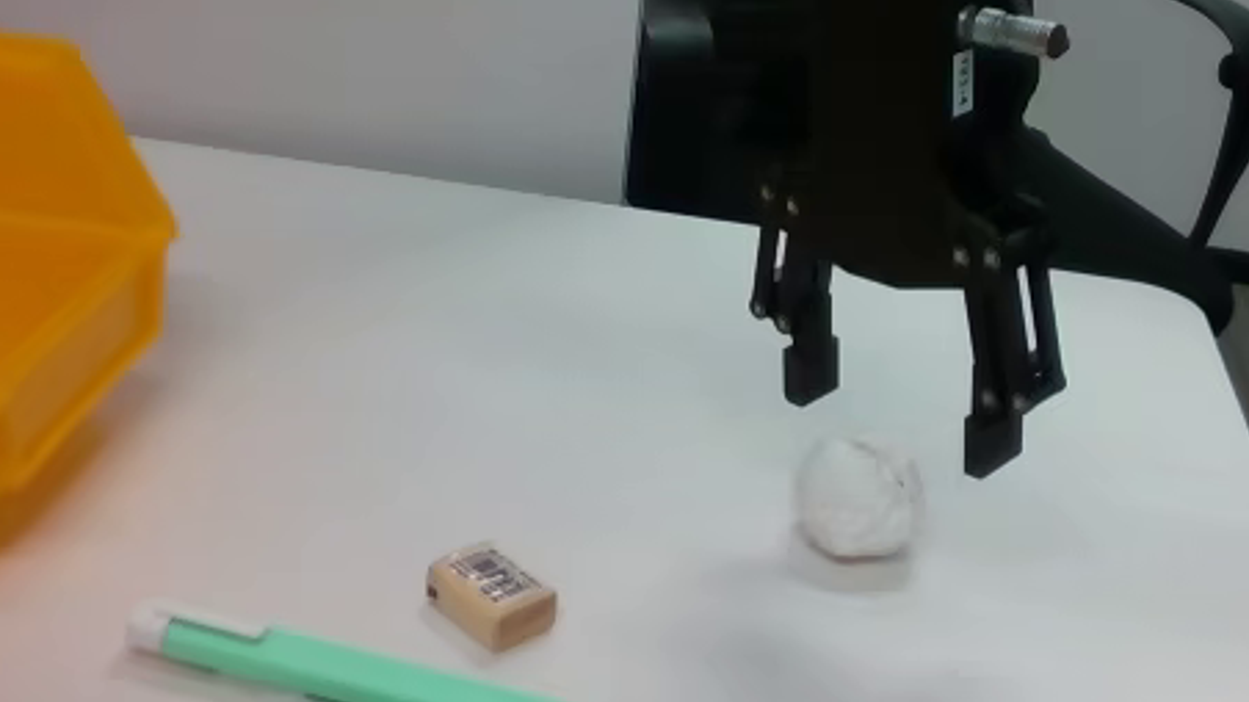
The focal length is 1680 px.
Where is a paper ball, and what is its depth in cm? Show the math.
Position in the image: (857, 501)
Edge pixels: (859, 435), (859, 562)
Apparent size = 562 − 435 = 127 px
Real size ≈ 3.9 cm
Depth = focal length × real size / apparent size = 1680 × 3.9 / 127 = 51.6 cm
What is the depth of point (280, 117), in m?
0.843
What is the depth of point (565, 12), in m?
0.814
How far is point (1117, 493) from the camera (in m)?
0.577
